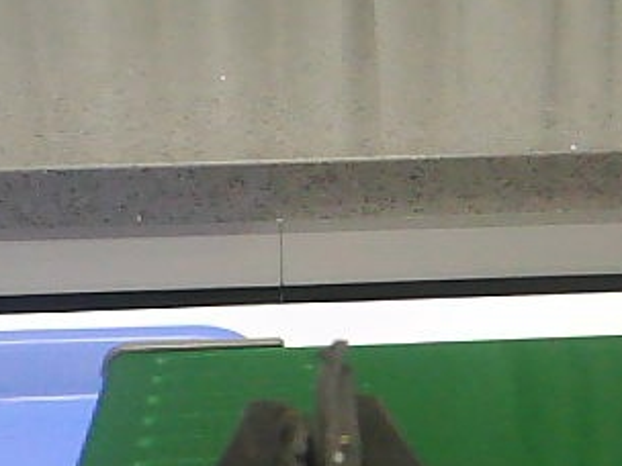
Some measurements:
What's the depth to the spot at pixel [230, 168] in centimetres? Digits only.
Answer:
58.9
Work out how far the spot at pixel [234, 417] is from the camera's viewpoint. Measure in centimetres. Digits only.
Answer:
39.8
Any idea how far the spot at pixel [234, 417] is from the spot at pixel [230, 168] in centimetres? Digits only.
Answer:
22.2
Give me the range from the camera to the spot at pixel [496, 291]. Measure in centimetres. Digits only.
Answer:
63.0
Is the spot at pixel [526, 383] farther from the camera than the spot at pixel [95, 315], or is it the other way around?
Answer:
spot at pixel [95, 315]
